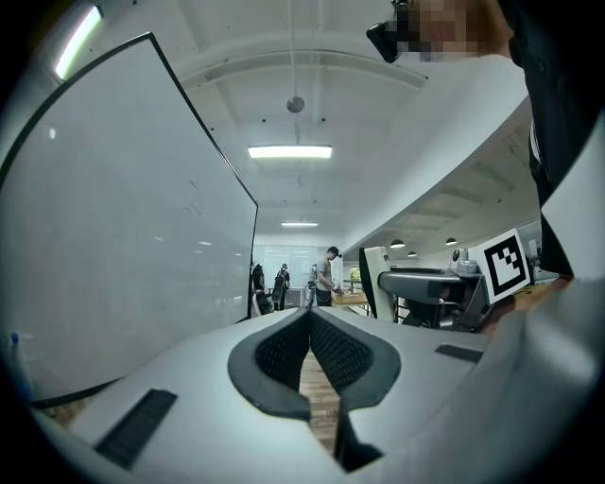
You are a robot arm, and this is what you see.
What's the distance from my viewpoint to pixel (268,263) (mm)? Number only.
5929

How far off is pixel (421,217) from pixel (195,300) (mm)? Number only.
5384

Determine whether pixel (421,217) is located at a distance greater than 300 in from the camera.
No

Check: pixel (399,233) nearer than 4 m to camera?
No

